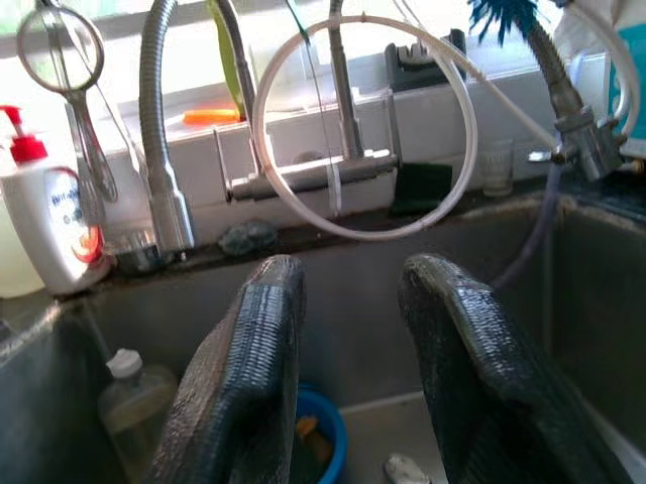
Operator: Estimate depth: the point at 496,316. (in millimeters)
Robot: 66 mm
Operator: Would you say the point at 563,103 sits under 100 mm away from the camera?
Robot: no
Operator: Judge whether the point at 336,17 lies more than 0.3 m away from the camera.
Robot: yes
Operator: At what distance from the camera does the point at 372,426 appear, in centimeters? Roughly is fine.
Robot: 48 cm
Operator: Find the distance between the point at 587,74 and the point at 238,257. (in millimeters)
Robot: 417 mm
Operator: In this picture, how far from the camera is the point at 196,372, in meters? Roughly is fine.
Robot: 0.06 m
